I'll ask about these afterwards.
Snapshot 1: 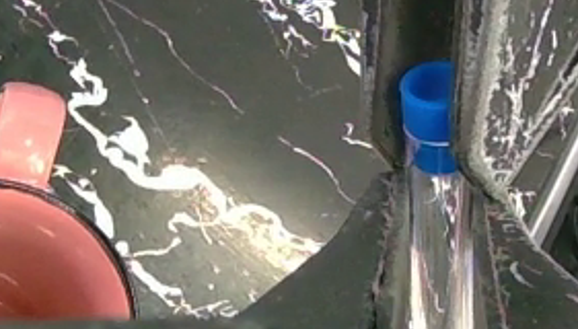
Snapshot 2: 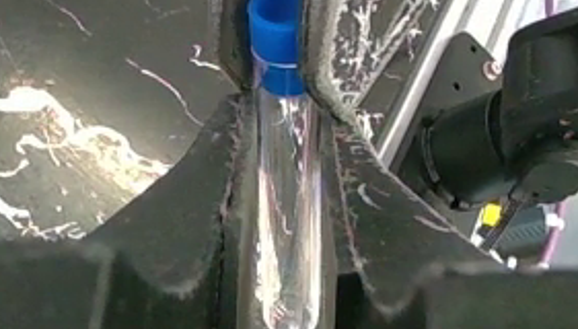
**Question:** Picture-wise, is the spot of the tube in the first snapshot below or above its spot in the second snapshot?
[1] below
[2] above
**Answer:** 1

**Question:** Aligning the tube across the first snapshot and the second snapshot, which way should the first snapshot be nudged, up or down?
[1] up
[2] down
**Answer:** 1

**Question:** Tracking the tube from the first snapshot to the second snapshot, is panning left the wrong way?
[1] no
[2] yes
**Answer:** 1

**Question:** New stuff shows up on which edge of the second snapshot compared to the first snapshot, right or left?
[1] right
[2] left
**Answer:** 1

